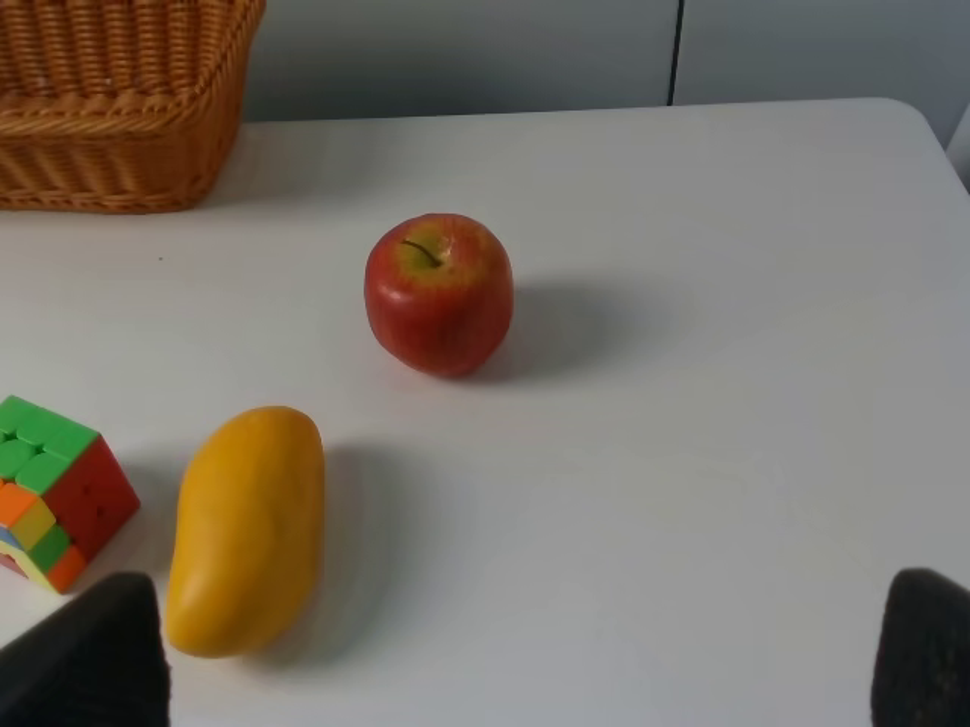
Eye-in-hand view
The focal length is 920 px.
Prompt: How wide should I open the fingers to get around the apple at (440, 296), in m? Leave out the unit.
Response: 0.075

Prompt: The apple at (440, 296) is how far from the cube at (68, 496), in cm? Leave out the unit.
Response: 18.7

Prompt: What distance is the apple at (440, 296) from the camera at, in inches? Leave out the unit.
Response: 17.7

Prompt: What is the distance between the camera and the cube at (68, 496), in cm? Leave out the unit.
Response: 40.1

